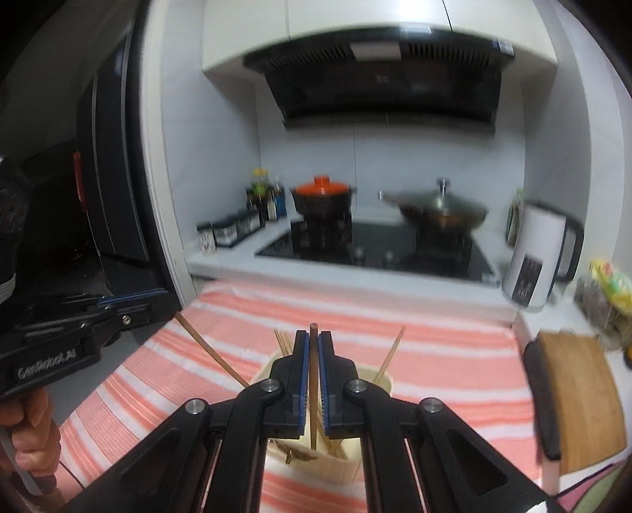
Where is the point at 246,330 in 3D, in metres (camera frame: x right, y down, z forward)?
(-0.151, 0.132, 0.536)

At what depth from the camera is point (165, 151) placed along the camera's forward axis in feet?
2.002

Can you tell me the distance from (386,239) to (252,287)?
484mm

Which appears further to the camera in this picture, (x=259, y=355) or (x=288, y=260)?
(x=288, y=260)

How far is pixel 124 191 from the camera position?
69.9 centimetres

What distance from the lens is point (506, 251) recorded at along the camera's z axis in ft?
2.269

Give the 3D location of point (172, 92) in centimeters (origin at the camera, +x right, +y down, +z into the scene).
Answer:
(-47.4, -61.5, 54.7)

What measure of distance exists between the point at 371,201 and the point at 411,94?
51.5 cm

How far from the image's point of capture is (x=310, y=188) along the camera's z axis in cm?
79.5

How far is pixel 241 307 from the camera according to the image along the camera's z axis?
0.612 m

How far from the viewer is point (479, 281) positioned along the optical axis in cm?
54.1

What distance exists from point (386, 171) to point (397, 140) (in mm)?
148

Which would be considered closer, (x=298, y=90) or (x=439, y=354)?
(x=439, y=354)

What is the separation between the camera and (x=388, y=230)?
36.01 inches

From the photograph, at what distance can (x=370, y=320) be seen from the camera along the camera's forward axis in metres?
0.531

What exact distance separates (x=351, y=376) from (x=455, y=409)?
0.360 metres

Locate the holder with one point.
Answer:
(385, 381)
